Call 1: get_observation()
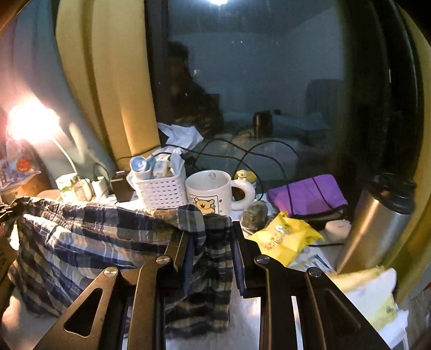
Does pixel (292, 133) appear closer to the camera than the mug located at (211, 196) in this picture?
no
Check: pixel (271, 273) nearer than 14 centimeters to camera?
yes
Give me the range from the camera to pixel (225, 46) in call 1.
around 33 centimeters
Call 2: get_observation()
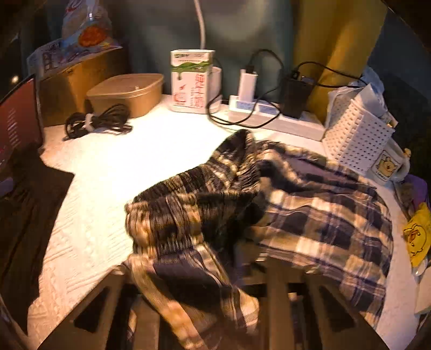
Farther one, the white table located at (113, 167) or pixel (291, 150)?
the white table located at (113, 167)
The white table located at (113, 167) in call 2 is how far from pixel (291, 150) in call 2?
around 21 centimeters
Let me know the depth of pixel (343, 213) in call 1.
around 30 centimeters
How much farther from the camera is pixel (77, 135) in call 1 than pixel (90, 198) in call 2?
15 centimeters
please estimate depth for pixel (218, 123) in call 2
around 26 centimeters
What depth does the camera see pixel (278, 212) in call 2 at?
around 12 centimeters
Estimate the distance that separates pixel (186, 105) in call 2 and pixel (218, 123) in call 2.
around 7 centimeters
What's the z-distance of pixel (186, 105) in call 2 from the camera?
around 27 centimeters
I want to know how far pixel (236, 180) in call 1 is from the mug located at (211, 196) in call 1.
around 6 centimeters
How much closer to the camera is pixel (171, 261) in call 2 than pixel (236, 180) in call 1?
28 centimeters
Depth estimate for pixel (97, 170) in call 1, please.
around 38 centimeters
